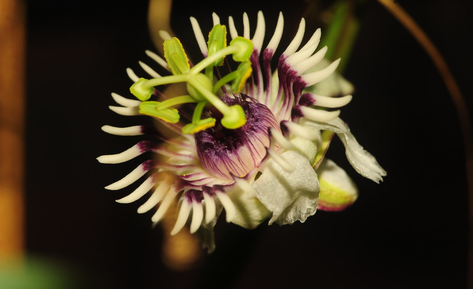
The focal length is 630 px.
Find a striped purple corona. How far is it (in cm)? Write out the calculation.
Location: (236, 142)
Opposite edges: (98, 158), (346, 125)
Apparent size = √((346 - 98)² + (158 - 125)²) = 250 px
Real size ≈ 3.0 cm
Depth = focal length × real size / apparent size = 630 × 3.0 / 250 = 7.6 cm
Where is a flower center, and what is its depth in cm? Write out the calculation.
Location: (237, 141)
Opposite edges: (208, 171), (268, 108)
Apparent size = √((268 - 208)² + (171 - 108)²) = 87 px
Real size ≈ 1.1 cm
Depth = focal length × real size / apparent size = 630 × 1.1 / 87 = 8.0 cm
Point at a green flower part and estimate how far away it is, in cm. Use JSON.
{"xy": [217, 42], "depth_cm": 7.5}
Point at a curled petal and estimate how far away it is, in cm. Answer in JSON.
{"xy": [355, 151], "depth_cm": 7.4}
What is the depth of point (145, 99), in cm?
7.5
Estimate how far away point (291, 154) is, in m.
0.071
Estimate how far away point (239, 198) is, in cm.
7.1
